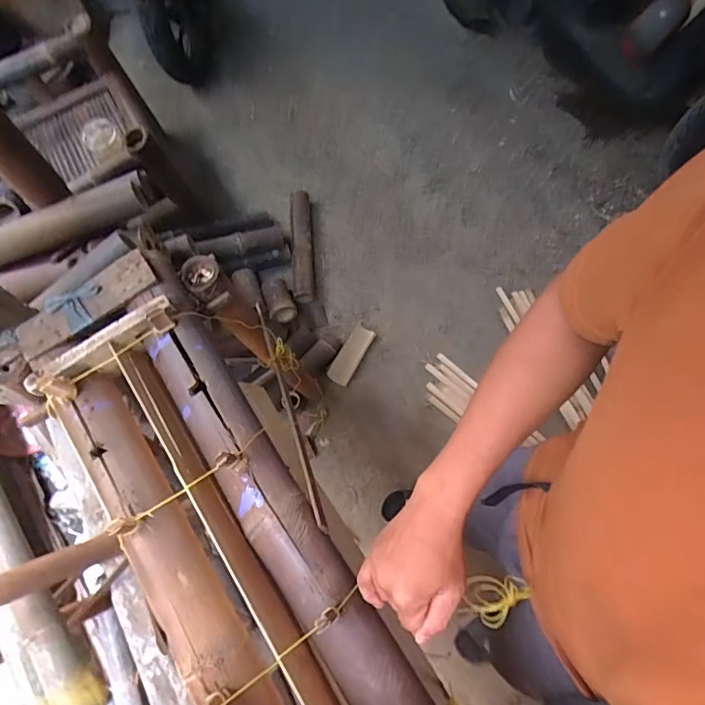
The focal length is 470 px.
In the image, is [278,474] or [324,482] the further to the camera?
[324,482]

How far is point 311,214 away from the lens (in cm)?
173.0

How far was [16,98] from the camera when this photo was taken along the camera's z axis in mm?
1809

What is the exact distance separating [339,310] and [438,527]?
1.261 metres

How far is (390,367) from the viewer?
155.3cm

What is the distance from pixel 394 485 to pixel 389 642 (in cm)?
96.9

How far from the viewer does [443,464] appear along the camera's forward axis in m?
0.452

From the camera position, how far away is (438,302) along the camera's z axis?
5.789 ft

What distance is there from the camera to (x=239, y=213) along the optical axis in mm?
1741

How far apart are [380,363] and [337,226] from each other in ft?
1.827

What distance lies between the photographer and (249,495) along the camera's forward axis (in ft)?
1.682

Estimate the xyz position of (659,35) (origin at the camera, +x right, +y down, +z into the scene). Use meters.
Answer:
(0.981, -1.015, 1.504)

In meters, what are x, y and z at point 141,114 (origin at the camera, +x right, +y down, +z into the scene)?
(-0.722, -0.813, 1.608)

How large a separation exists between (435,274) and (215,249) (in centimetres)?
81.0

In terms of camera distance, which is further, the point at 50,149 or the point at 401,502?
the point at 50,149

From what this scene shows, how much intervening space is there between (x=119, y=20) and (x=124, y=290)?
2.159m

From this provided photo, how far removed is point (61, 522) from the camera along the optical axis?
65.17 inches

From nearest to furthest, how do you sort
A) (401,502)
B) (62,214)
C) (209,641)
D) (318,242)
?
(209,641)
(62,214)
(401,502)
(318,242)

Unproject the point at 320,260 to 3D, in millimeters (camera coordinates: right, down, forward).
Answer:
(-118, -336, 1717)

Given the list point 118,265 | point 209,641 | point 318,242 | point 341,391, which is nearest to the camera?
point 209,641

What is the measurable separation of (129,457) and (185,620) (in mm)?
186

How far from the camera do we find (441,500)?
442 mm
